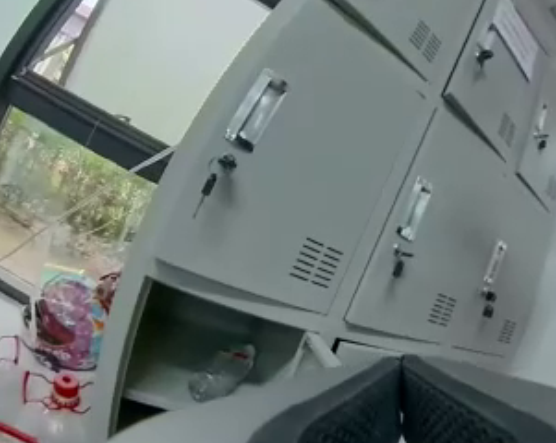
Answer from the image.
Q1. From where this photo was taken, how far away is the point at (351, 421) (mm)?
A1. It's roughly 75 mm from the lens.

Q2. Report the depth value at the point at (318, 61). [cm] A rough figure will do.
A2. I'd estimate 39 cm.

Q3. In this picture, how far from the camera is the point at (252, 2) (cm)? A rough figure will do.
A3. Depth: 111 cm.

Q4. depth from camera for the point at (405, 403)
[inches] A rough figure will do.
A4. 3 in.

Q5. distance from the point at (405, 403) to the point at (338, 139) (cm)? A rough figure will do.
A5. I get 37 cm.

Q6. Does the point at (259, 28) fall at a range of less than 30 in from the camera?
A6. Yes

